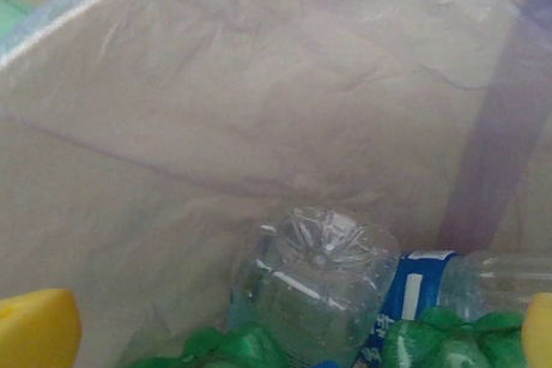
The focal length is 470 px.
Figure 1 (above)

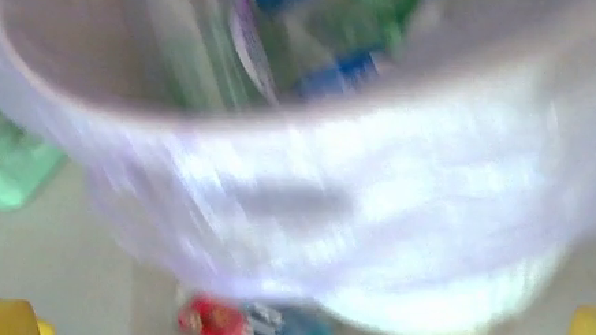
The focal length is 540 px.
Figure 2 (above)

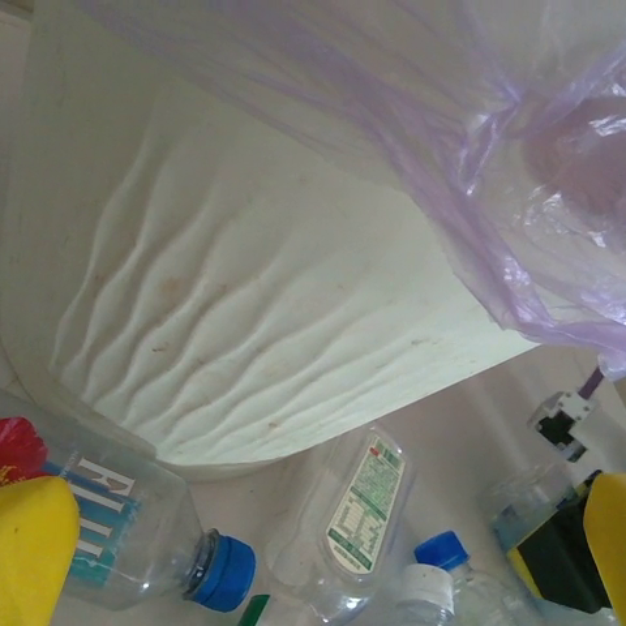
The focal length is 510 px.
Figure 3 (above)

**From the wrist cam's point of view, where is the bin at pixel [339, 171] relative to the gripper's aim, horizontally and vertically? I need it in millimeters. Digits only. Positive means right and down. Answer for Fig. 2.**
8, -10

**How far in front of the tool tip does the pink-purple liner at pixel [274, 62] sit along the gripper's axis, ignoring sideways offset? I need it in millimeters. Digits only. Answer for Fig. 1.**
66

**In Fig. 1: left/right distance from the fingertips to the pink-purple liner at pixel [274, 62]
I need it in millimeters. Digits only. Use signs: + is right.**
-8

